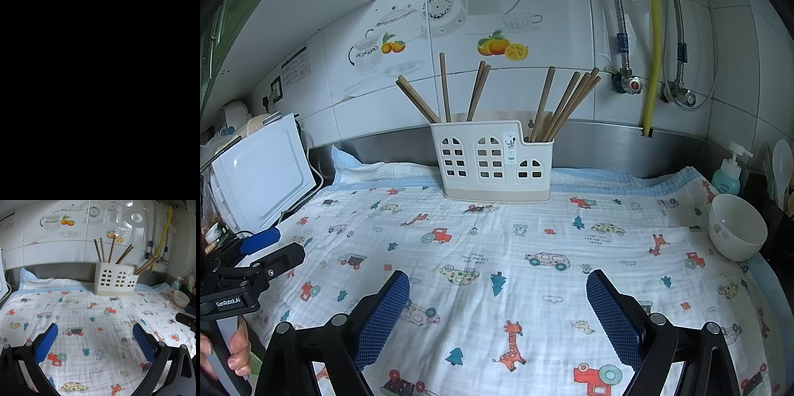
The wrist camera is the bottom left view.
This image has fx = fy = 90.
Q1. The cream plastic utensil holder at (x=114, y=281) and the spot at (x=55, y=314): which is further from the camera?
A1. the cream plastic utensil holder at (x=114, y=281)

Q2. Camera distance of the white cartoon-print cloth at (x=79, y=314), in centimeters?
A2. 28.9cm

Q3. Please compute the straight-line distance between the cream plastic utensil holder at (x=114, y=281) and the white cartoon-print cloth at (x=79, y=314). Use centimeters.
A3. 19.4cm

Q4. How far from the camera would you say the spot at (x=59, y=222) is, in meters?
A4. 0.295m

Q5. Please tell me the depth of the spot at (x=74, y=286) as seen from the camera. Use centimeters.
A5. 42.8cm

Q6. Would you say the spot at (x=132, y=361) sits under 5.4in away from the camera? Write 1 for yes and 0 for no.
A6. 0

